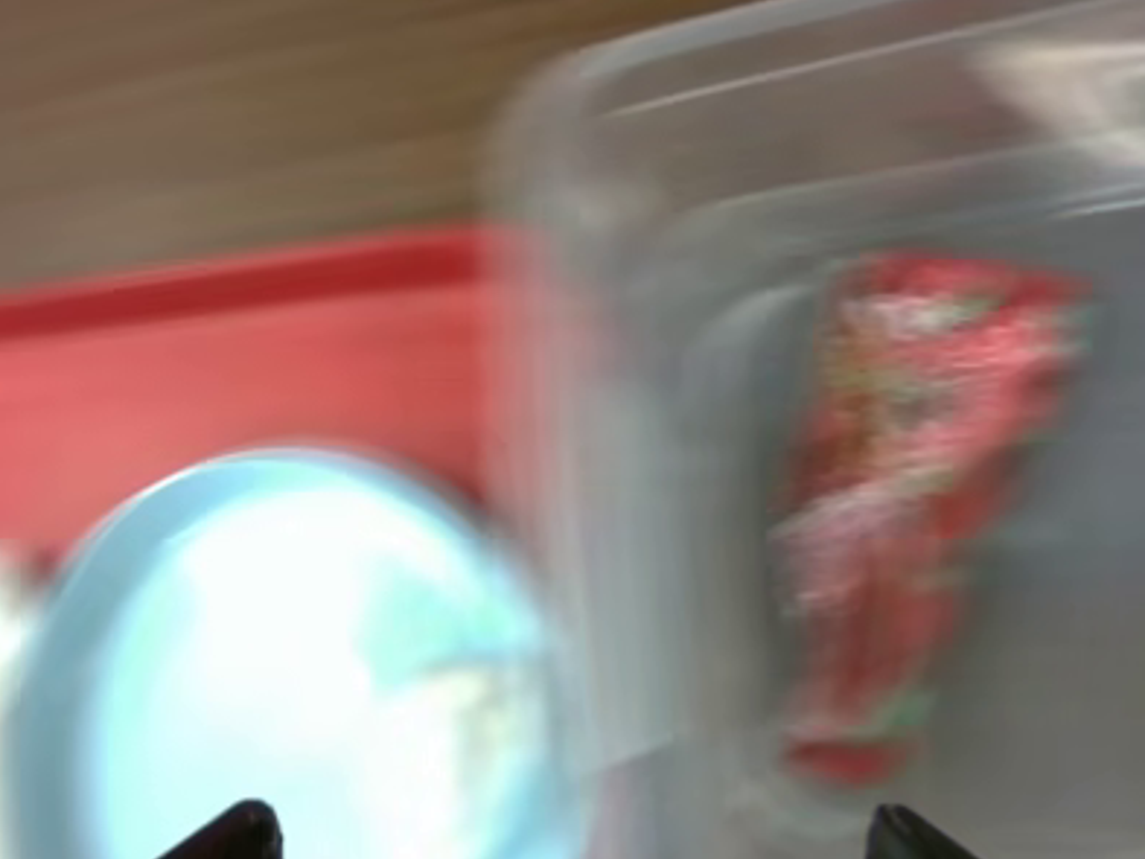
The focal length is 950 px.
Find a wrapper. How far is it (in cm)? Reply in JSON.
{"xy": [916, 505], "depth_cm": 22.8}
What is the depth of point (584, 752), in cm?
25.0
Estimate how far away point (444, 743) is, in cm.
27.2
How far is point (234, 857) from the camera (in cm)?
8.2
